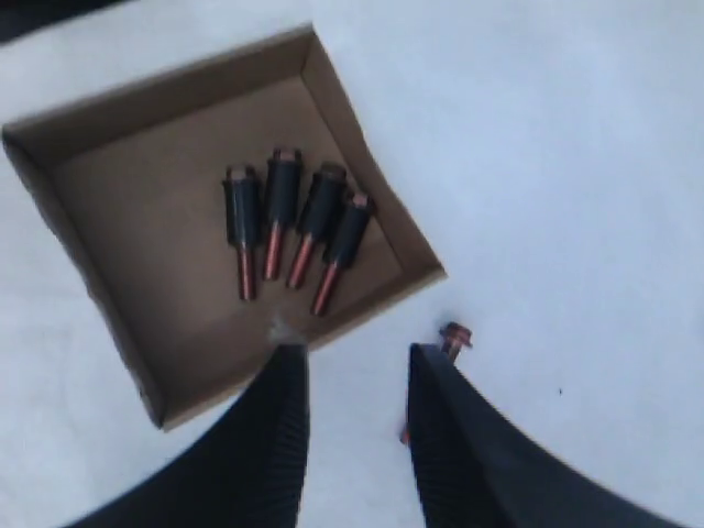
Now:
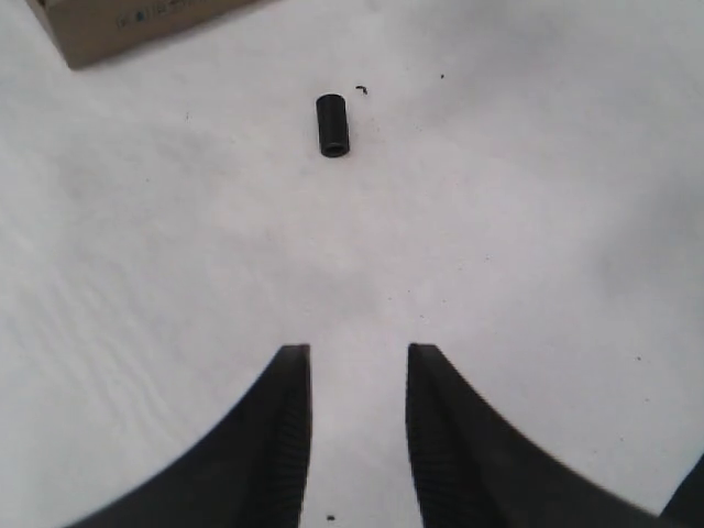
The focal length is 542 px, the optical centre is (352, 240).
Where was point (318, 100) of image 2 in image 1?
hidden
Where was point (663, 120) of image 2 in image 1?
out of view
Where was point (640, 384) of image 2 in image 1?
out of view
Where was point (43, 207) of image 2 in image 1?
out of view
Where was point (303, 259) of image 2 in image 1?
out of view
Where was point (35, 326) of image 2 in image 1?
out of view
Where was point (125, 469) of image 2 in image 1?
out of view
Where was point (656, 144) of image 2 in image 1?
out of view
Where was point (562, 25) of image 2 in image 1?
[686, 325]
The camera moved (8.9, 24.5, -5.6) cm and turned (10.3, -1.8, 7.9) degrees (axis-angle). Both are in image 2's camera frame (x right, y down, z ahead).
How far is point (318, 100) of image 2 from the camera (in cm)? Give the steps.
In image 1: hidden, so can't triangulate
Depth ~ 32.0 cm
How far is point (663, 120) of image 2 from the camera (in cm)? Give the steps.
In image 1: out of view, so can't triangulate
Depth ~ 38.7 cm
